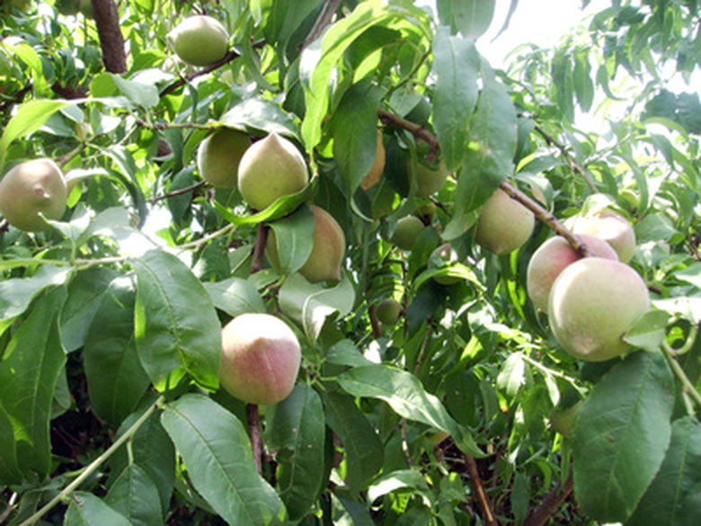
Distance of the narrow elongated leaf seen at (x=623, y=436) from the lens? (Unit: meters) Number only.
0.509
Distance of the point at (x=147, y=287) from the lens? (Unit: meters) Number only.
0.557
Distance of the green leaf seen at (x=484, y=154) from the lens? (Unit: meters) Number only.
0.576
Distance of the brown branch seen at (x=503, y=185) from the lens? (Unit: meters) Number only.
0.645
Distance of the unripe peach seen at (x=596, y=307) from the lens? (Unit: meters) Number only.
0.539
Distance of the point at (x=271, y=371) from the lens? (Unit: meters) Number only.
0.566
